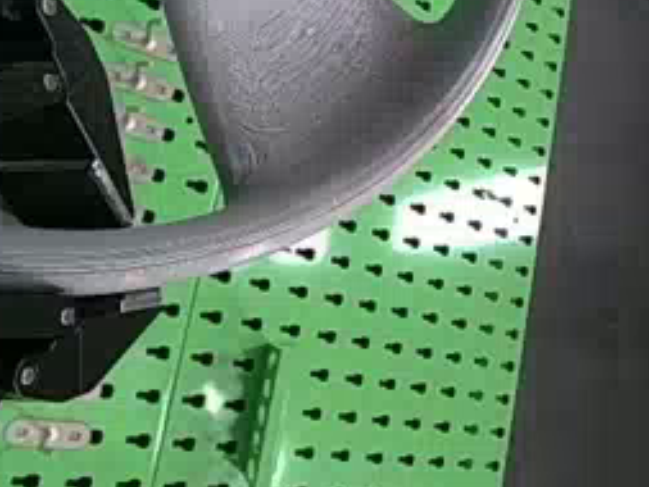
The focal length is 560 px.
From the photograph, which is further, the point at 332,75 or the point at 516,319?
the point at 516,319

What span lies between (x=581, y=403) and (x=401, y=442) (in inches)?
16.13

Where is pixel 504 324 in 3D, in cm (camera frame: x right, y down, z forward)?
(27.3, 12.3, 81.9)

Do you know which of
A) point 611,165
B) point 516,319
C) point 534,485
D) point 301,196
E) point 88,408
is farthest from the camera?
point 611,165

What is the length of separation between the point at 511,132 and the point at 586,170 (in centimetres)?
23.3

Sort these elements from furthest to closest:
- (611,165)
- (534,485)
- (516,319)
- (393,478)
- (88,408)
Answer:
(611,165) > (534,485) > (516,319) > (393,478) > (88,408)

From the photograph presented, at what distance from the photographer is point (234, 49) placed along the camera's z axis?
0.165 metres

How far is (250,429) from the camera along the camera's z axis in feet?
2.166

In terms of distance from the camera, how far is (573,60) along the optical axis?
3.197 ft

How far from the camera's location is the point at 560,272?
37.37 inches

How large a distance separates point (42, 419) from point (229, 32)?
575mm

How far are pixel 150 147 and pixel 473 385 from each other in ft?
1.776

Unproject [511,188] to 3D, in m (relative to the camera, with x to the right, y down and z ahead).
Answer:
(0.292, -0.086, 0.841)

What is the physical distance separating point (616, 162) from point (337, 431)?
28.74 inches

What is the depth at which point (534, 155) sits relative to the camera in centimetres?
86.0

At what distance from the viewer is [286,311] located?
0.706 meters

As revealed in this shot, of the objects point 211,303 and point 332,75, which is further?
point 211,303

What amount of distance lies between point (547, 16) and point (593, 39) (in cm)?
17.1

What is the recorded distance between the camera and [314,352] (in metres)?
0.716

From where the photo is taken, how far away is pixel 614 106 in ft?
3.302

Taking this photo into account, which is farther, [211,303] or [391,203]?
[391,203]

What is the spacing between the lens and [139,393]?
0.657 metres

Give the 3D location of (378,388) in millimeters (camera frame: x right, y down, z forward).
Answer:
(73, 196, 742)
